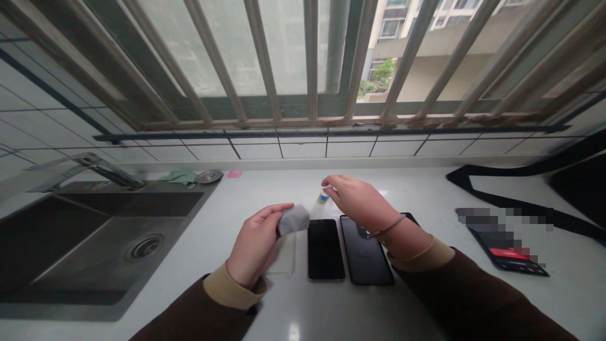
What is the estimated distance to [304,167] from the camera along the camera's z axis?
52.7 centimetres

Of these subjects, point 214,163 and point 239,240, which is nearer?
point 239,240

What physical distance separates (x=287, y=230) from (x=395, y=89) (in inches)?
19.30

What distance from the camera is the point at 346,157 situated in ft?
1.703

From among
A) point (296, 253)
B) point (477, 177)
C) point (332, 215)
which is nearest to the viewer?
point (296, 253)

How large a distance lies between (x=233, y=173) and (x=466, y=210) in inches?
27.02

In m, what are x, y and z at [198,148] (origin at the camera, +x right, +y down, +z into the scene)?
(-0.357, -0.100, 0.497)

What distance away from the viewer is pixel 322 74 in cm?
45.1

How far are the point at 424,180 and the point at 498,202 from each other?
0.569 ft

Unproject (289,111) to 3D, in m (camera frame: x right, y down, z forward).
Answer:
(-0.060, -0.264, 0.501)

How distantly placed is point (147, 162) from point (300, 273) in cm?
69.3

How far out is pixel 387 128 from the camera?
428mm

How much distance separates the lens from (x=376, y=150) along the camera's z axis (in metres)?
0.511

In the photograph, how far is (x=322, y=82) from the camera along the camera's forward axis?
469 mm

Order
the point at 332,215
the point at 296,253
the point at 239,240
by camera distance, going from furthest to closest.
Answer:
the point at 332,215 > the point at 296,253 > the point at 239,240

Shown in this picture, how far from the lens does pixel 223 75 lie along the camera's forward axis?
34.6 centimetres

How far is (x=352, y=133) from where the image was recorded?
43.9 cm

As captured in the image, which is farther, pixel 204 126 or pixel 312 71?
pixel 204 126

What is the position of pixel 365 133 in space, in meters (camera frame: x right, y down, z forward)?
(0.167, -0.147, 0.441)

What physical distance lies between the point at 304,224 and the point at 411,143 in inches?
18.70

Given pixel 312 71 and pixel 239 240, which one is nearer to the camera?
pixel 239 240

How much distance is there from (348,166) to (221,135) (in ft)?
1.393

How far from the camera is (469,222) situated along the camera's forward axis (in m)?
0.355
